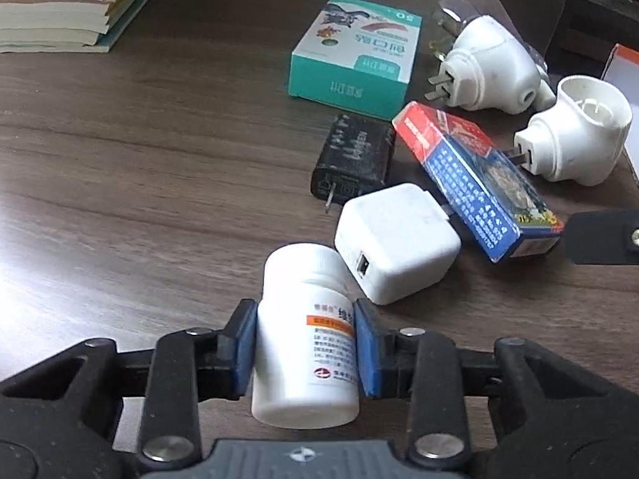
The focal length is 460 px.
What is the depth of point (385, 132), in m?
0.236
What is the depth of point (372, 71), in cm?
25.6
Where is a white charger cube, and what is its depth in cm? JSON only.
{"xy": [398, 245], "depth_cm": 18.0}
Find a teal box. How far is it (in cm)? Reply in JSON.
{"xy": [354, 58], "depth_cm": 26.2}
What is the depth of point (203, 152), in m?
0.243
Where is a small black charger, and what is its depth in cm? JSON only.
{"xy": [354, 161], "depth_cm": 21.7}
